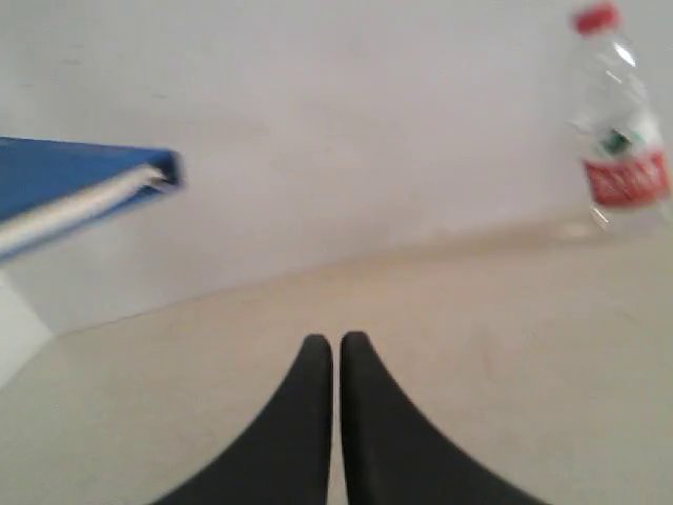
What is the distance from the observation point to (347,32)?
57.2 centimetres

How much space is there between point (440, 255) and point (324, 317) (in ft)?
0.528

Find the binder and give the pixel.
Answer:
[63,179]

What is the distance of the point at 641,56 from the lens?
49.3 centimetres

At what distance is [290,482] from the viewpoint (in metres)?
0.064

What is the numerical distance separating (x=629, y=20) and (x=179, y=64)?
19.93 inches

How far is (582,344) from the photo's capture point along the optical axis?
0.407 meters

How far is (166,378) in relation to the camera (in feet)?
2.280

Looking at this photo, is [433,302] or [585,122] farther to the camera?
[433,302]

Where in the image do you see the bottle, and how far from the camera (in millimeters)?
(620, 126), 444 millimeters

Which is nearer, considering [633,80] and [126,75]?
[633,80]

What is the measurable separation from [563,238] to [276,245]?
0.389m

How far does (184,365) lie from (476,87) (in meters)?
0.508

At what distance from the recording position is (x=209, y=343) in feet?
2.366

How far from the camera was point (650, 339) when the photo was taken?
1.251 ft

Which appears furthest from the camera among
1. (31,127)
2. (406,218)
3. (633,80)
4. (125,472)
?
(31,127)

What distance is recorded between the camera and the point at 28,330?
38.62 inches

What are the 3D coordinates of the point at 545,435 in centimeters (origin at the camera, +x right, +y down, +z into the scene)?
(14.1, 13.6, 35.2)

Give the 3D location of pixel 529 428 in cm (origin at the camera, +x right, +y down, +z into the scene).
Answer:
(13.5, 13.6, 36.2)
